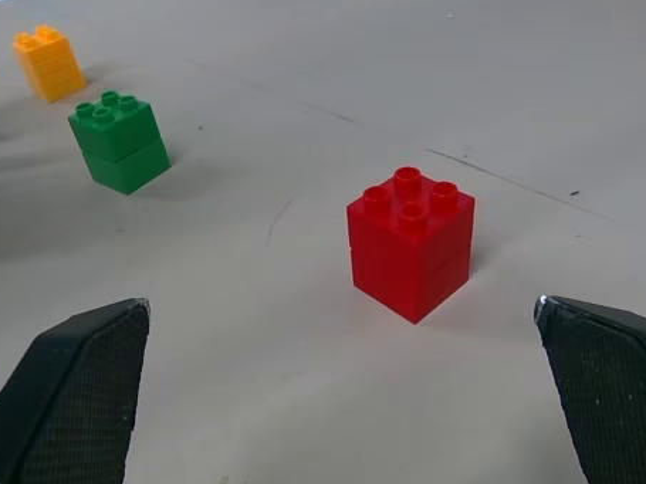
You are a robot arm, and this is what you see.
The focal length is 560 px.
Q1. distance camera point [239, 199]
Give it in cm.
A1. about 26.1 cm

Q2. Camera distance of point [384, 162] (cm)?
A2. about 26.9 cm

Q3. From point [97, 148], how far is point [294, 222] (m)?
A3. about 0.109 m

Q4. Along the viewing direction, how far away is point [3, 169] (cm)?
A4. about 31.3 cm

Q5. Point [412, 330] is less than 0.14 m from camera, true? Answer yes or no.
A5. no

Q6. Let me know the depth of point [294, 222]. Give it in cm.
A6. about 24.1 cm

